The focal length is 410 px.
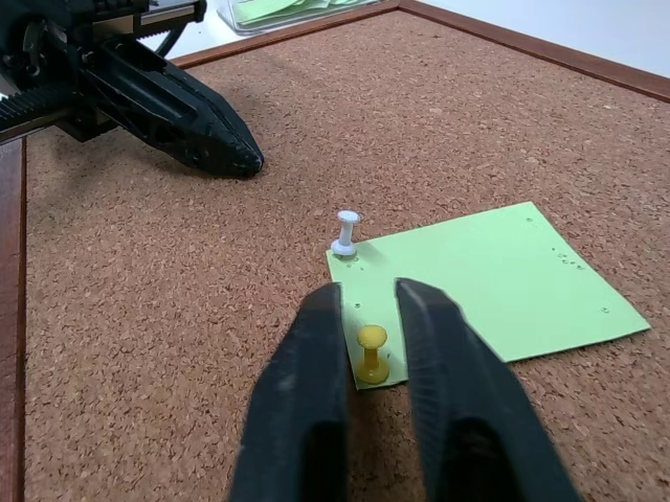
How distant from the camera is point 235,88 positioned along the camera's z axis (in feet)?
0.753

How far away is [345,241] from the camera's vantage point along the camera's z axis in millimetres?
125

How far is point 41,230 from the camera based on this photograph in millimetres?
154

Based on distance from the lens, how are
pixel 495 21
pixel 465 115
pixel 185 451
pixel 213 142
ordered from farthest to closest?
pixel 495 21 → pixel 465 115 → pixel 213 142 → pixel 185 451

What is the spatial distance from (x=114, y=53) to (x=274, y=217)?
89 mm

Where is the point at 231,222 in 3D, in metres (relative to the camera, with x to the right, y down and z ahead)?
(-0.035, -0.010, 0.147)

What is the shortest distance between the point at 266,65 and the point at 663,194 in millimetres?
210

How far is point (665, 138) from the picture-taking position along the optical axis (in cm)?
16.0

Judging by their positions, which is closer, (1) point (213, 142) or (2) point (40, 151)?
(1) point (213, 142)

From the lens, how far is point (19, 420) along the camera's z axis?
10.0 cm

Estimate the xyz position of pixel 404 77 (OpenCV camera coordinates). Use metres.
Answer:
(0.040, -0.093, 0.220)

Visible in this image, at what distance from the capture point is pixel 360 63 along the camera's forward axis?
23.9cm

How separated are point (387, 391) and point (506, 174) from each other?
3.85 inches

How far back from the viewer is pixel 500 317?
0.109 metres

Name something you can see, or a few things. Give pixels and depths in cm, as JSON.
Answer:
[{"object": "white pushpin", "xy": [345, 233], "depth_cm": 12.3}, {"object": "yellow pushpin", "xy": [372, 355], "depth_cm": 9.6}]

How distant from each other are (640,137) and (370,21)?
0.651 feet

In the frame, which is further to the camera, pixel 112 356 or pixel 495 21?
pixel 495 21

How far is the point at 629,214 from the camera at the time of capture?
13.2 centimetres
